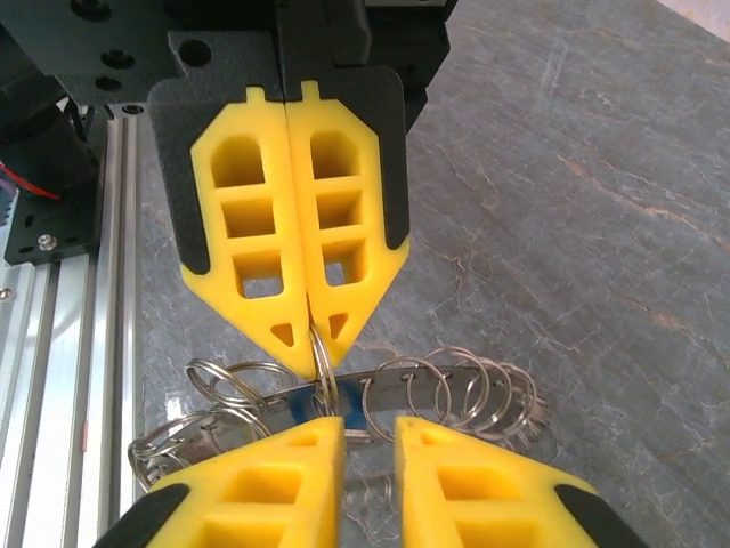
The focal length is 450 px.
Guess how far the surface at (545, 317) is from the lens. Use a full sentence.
Measured from the camera, the surface at (545, 317) is 31.8 cm away.
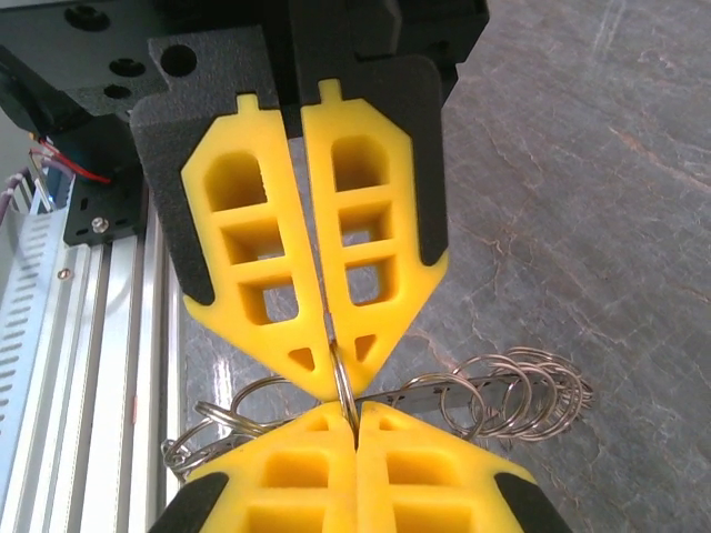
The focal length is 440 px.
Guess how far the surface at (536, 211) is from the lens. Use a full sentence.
Measured from the camera, the surface at (536, 211) is 34.1 cm away.
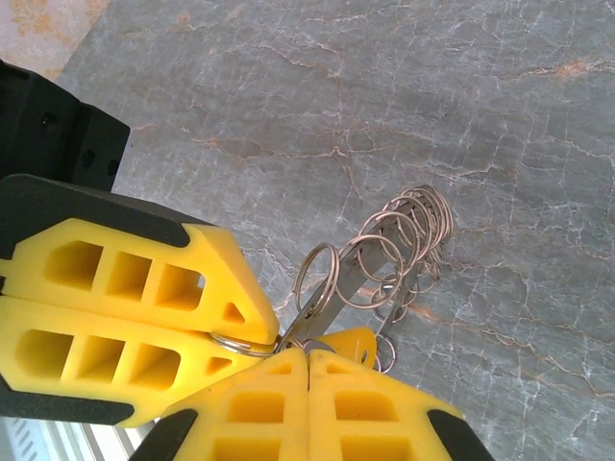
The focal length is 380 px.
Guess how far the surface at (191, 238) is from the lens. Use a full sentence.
Measured from the camera, the surface at (191, 238) is 9.1 cm away.
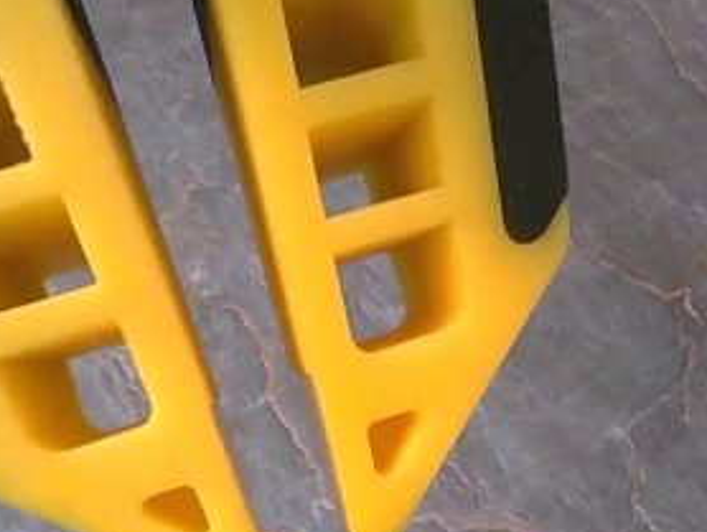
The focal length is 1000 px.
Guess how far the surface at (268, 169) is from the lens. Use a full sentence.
Measured from the camera, the surface at (268, 169) is 8.5 cm away.
